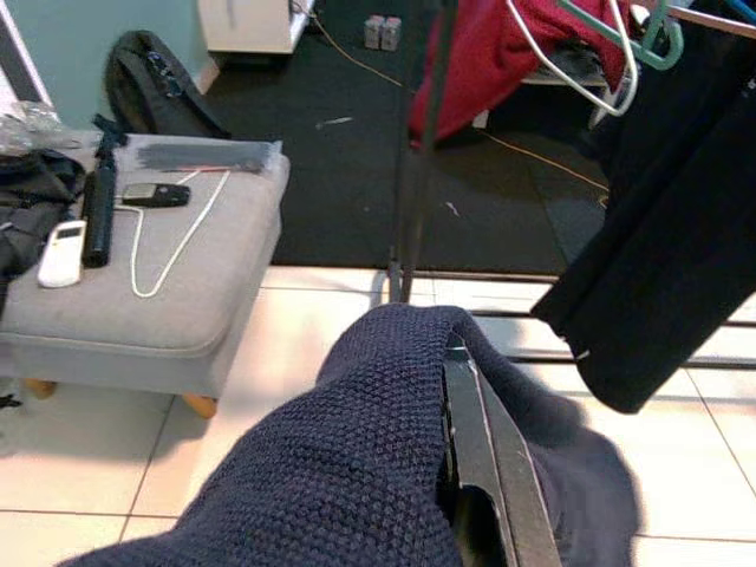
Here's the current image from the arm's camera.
Tell me if the white remote near (62, 259) would slide into a 12 cm opening without touching the sides. Reply YES or NO.
Answer: YES
what's the real distance the black bag near (154, 95) to the garment near (328, 483)
Answer: It comes to 151.9 cm.
The garment near (328, 483) or the white remote near (62, 259): which one is farther away from the camera?
Answer: The white remote is farther.
Please report the distance between the lens and the black bag near (154, 95).
Answer: Roughly 133.9 cm from the viewpoint.
